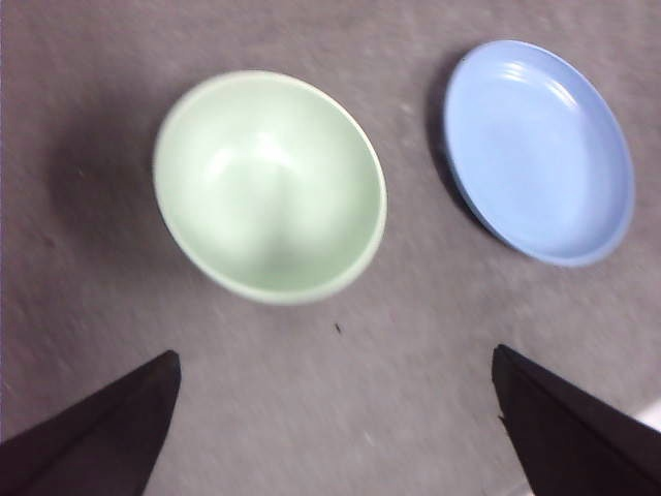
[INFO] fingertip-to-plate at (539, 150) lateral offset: Right by 18.3 cm
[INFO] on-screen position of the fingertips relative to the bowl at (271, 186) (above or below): Below
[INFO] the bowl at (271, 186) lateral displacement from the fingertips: Left by 4.7 cm
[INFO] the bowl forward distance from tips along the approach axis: 20.8 cm
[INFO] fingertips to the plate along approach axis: 32.9 cm
